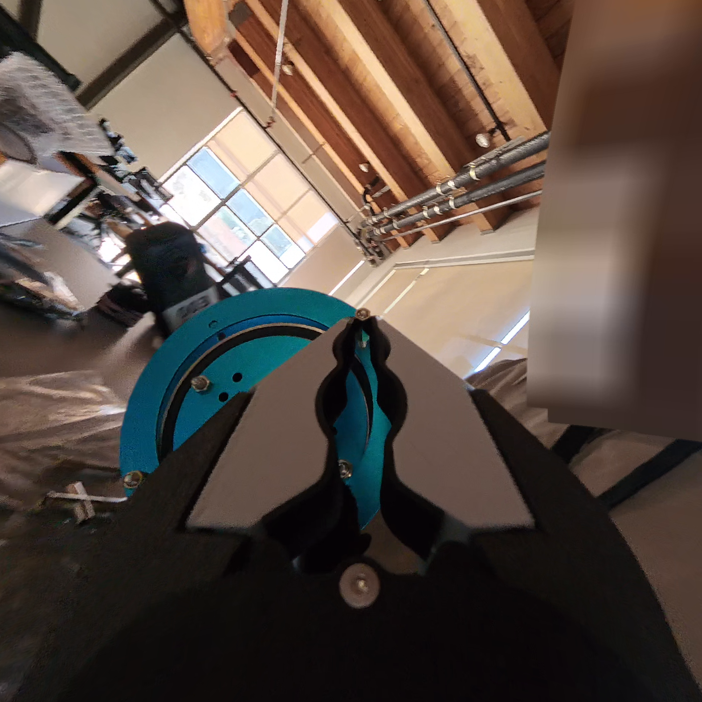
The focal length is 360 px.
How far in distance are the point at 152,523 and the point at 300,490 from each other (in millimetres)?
26

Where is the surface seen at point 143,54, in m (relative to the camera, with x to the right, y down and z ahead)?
(-2.867, -4.127, 5.146)

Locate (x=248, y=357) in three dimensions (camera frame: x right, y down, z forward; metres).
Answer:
(-0.046, 0.003, 0.164)

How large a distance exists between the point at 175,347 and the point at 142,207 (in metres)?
4.251

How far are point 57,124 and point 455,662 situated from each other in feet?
2.080

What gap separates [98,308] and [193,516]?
44.3 cm

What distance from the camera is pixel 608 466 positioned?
250 millimetres

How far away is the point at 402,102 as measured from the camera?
345.3 centimetres

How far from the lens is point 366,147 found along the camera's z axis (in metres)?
4.591

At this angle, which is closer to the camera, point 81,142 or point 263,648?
point 263,648

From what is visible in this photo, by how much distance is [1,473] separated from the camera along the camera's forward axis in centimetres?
17.4

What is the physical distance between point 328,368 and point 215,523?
49 millimetres

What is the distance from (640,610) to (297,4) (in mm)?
5647

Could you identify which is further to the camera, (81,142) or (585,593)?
(81,142)

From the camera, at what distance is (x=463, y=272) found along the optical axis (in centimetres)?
404.1

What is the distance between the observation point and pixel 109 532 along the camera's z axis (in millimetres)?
64

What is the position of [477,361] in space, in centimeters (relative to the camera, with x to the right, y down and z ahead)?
(105.5, 9.2, 293.2)

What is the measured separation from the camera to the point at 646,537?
20.8 centimetres

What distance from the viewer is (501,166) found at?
2.768 m

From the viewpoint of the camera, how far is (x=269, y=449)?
0.078 metres
